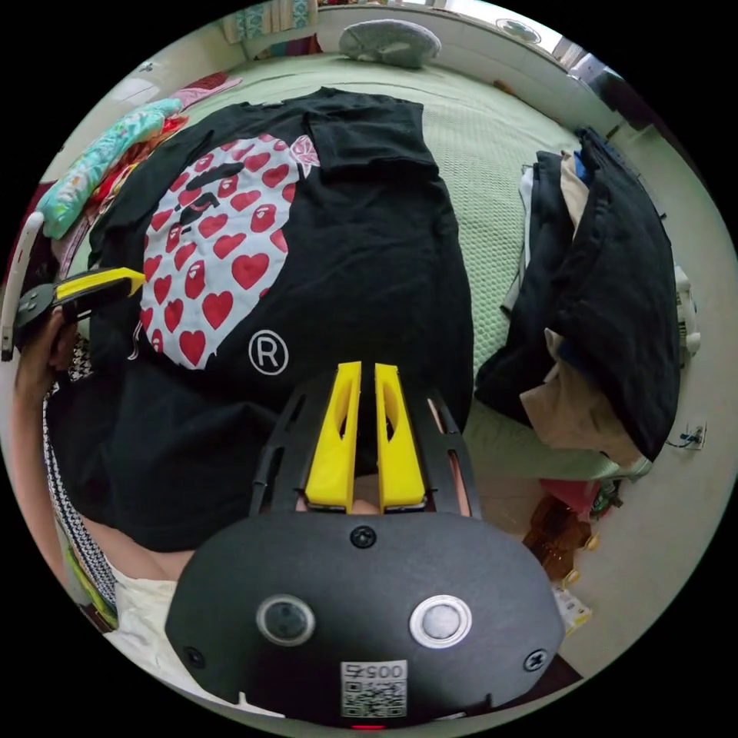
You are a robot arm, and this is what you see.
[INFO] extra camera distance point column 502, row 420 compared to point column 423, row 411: 8.4 cm
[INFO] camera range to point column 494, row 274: 17.3 cm
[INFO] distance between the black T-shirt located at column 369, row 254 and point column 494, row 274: 12.0 cm
